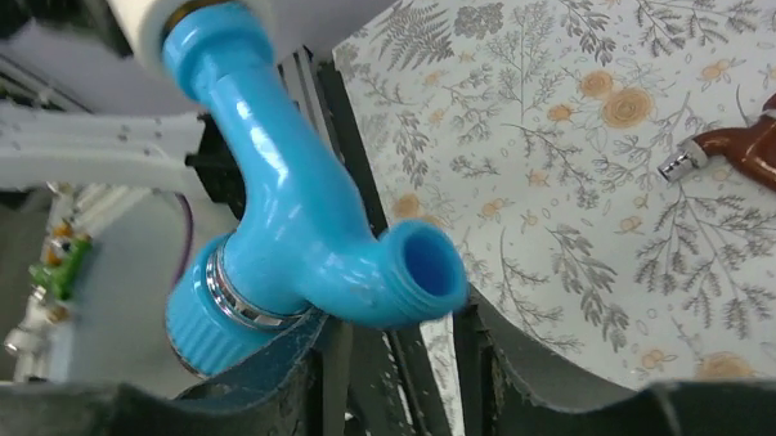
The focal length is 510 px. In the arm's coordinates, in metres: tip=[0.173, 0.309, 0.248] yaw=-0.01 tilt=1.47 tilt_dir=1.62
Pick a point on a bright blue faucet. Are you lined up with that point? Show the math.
Bright blue faucet: at (301, 252)
Spot straight below the gripper: (402, 293)
Gap right in the picture ≈ 0.001 m
Gap up in the picture ≈ -0.010 m, ignoring height (the point only appears above the landing spot because of the viewpoint)
Picture right, in the arm's axes = (cos(yaw), sin(yaw)) = (cos(-0.01), sin(-0.01)) = (1.000, -0.010)
Picture up, in the arm's axes = (-sin(yaw), cos(yaw)) = (0.010, 1.000)
Move = gap right × picture right + gap up × picture up = 0.001 × (1.000, -0.010) + (-0.010) × (0.010, 1.000) = (0.001, -0.010) m
Goal = tip + move = (0.173, 0.309) + (0.001, -0.010) = (0.174, 0.299) m
Length of the move = √(0.001² + (-0.010)²) = 0.010 m
Lined up (within 0.02 m)? 0.010 < 0.02, so yes
